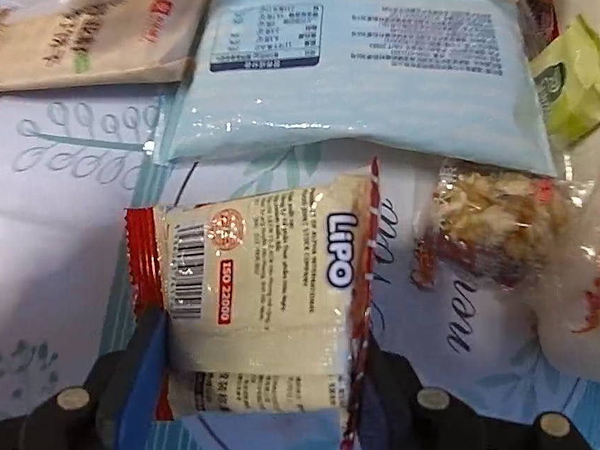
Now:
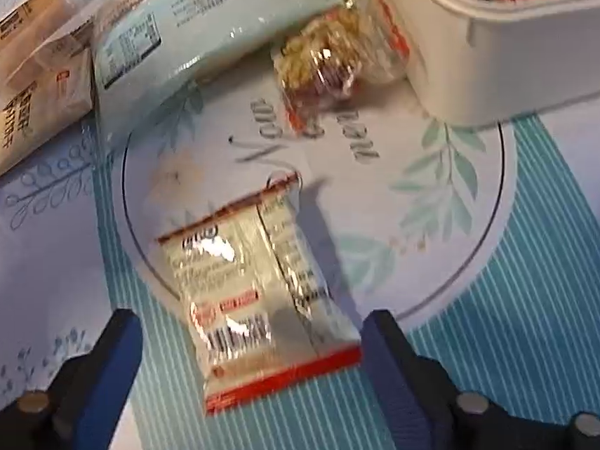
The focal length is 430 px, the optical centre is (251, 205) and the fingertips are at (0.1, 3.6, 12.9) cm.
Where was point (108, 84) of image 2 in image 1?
[217, 66]
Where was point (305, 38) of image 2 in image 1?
[496, 194]
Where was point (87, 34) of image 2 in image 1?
out of view
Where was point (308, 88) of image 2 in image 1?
[464, 249]
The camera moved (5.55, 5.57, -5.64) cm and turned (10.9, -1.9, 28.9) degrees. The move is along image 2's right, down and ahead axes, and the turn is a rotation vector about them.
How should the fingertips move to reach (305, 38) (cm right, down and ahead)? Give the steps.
Same point in image 1: (496, 194)
Lens distortion: significant, but it mostly cancels in the depth
With the camera's turn undone = (496, 194) rotated by (-10.9, 1.9, -28.9) degrees = (495, 151)
Parallax in x = 495 - 305 = 190 px
Pixels from centre = 495 - 251 = 244 px
Depth = (focal length * move right - pixels from centre * move ahead) / parallax = (430 * 5.55 - 244 * (-5.64)) / 190 = (2386.5 - (-1376.16)) / 190 = 3762.66 / 190 = 19.8 cm
Right of the camera ~ 2.7 cm
Down from the camera ~ -8.1 cm
From the fingertips = (right, down, depth) - fingertips = (2.7, -8.1, 19.8) - (0.1, 3.6, 12.9) = (2.6, -11.7, 6.9) cm
Between the fingers? no
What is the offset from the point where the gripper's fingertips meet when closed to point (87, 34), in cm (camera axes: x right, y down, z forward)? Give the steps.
Same point in image 1: out of view, so can't triangulate
Depth by eye ~ 23.8 cm
Right of the camera ~ -10.2 cm
Down from the camera ~ -10.6 cm
From the fingertips = (right, down, depth) - fingertips = (-10.2, -10.6, 23.8) - (0.1, 3.6, 12.9) = (-10.3, -14.2, 10.9) cm
Between the fingers? no
